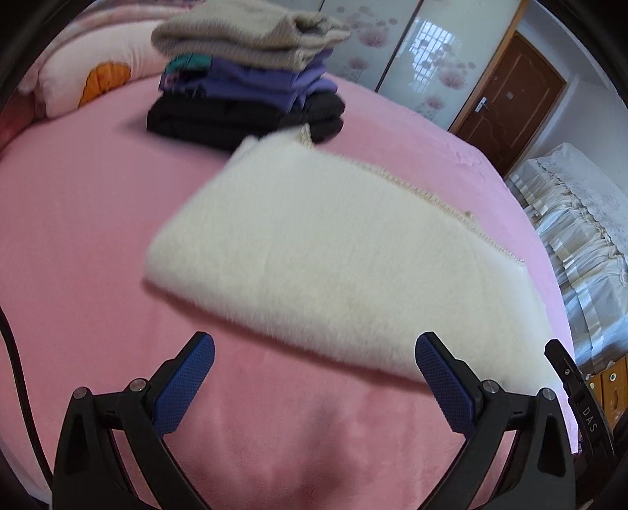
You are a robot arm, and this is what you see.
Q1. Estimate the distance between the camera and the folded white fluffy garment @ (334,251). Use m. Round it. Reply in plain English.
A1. I'd say 0.18 m.

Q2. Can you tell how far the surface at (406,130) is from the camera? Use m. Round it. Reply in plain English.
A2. Roughly 0.68 m.

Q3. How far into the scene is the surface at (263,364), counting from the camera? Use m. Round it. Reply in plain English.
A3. The camera is 0.16 m from the surface at (263,364).

